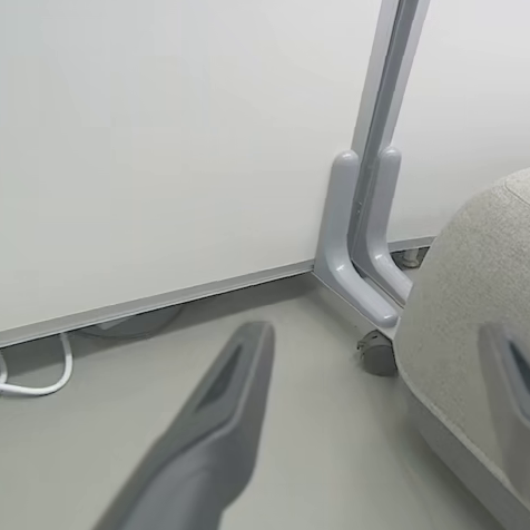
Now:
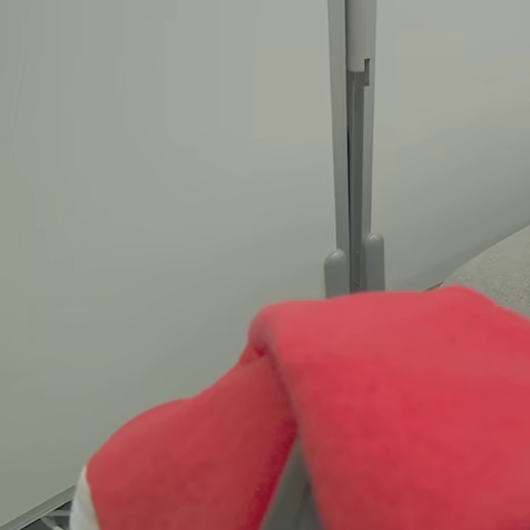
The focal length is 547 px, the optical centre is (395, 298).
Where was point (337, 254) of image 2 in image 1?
[350, 156]
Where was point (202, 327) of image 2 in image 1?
[177, 187]
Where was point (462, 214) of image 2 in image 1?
[485, 162]
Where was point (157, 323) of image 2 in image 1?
[126, 161]
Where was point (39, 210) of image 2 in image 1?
out of view
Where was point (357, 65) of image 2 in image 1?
out of view
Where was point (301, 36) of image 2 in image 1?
out of view
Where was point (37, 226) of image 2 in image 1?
out of view
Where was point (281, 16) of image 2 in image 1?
out of view
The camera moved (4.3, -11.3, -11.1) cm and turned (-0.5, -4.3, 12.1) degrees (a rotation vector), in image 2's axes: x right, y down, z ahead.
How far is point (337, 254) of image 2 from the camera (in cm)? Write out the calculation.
Match in image 1: (350, 156)
Lens distortion: small
Without the rotation = (350, 156) rotated by (0.5, 4.3, -12.1) degrees = (362, 160)
Parallax in y = 160 - 254 = -94 px
Pixels from centre = 160 - 298 = -138 px
Depth = (focal length · move down - pixels from centre · move ahead) / parallax = (547 · (-11.3) - (-138) · (-11.1)) / (-94) = (-6181.1 - 1531.8) / (-94) = -7712.9 / (-94) = 82.1 cm
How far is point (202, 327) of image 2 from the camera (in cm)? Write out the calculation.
Match in image 1: (177, 187)
Lens distortion: small
Without the rotation = (177, 187) rotated by (0.5, 4.3, -12.1) degrees = (205, 228)
Parallax in y = 228 - 327 = -99 px
Pixels from centre = 228 - 298 = -70 px
Depth = (focal length · move down - pixels from centre · move ahead) / parallax = (547 · (-11.3) - (-70) · (-11.1)) / (-99) = (-6181.1 - 777) / (-99) = -6958.1 / (-99) = 70.3 cm
